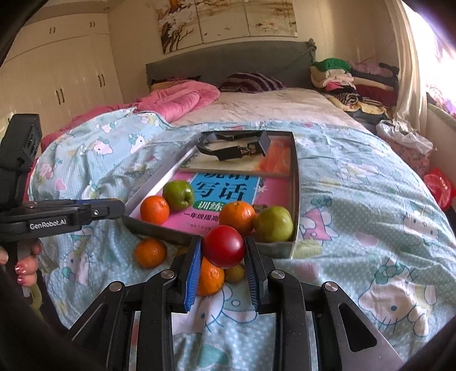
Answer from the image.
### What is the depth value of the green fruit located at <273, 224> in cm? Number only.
15.3

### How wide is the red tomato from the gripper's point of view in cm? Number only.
2.9

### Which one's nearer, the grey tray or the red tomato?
red tomato

